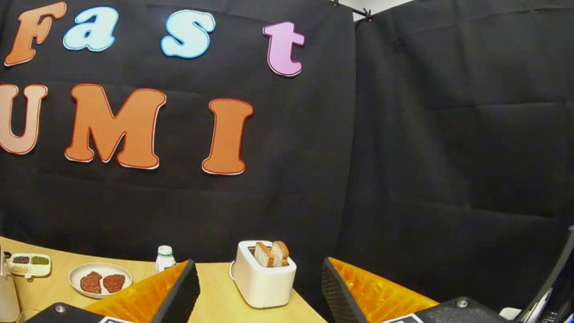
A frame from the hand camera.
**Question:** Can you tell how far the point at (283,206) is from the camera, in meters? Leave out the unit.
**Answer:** 1.070

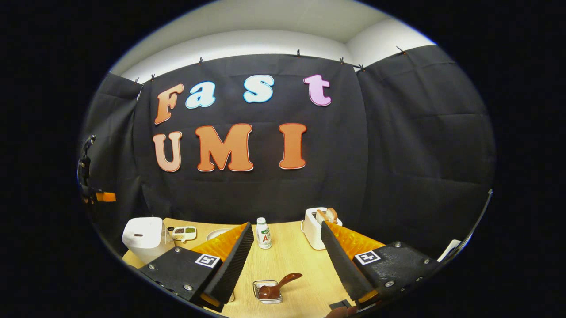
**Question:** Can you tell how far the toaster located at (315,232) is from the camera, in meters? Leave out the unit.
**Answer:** 0.498

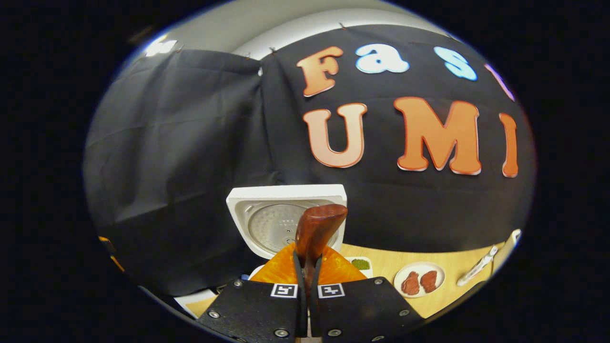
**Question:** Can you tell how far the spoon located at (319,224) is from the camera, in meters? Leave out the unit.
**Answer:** 0.095

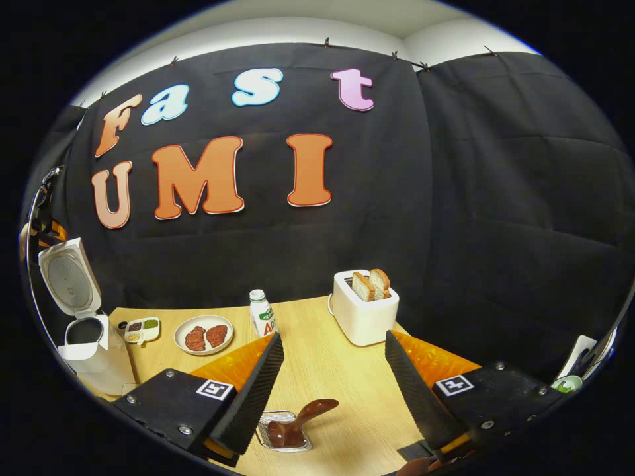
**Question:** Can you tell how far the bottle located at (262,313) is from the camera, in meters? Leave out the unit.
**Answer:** 0.456

